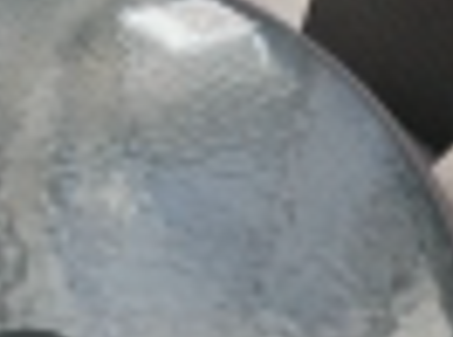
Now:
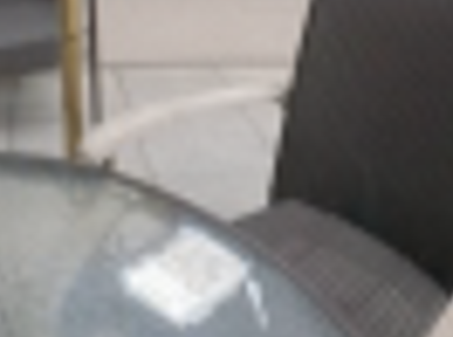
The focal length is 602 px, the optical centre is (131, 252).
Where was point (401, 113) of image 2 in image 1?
out of view
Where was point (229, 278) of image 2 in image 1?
[235, 30]
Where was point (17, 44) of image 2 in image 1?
out of view
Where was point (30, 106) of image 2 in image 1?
out of view
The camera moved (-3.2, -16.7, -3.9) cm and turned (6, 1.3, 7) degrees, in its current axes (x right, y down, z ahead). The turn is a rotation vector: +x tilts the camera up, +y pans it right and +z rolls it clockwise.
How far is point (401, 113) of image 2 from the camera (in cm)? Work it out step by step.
Same point in image 1: out of view, so can't triangulate
Estimated depth ≈ 97.3 cm
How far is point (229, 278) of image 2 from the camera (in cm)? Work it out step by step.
Same point in image 1: (235, 30)
Lens distortion: too large to triangulate
Estimated depth ≈ 53.7 cm
